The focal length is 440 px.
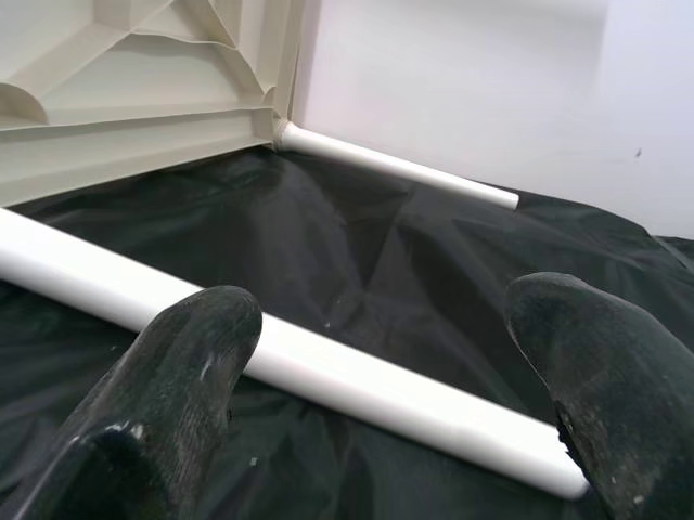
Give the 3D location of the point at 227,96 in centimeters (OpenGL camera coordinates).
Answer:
(-13.9, 18.3, -51.4)

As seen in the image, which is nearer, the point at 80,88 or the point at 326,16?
the point at 80,88

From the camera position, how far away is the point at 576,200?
2.146ft

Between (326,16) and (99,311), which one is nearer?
(99,311)

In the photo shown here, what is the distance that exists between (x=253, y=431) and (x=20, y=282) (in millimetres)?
155

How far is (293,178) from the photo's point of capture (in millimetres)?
518

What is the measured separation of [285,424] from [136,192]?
287 millimetres

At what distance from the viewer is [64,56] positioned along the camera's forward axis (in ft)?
1.014

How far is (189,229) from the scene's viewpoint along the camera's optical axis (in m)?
0.337

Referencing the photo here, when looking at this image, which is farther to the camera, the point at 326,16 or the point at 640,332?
the point at 326,16

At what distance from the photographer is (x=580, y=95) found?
610 mm

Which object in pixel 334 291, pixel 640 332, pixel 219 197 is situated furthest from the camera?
pixel 219 197

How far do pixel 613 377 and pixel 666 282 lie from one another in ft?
1.423

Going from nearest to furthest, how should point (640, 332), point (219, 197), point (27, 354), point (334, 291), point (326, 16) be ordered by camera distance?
point (640, 332) → point (27, 354) → point (334, 291) → point (219, 197) → point (326, 16)

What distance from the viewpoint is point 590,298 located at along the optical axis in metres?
0.079

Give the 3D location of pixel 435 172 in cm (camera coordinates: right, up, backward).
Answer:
(12.6, 11.3, -61.8)

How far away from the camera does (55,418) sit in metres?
0.168

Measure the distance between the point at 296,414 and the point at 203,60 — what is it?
399 millimetres

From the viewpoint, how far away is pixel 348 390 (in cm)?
19.7

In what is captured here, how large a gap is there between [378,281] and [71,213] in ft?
0.752

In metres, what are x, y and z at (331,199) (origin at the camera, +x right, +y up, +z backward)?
(-0.015, 0.057, -0.467)

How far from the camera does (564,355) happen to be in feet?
0.260

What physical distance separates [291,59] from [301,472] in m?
0.610
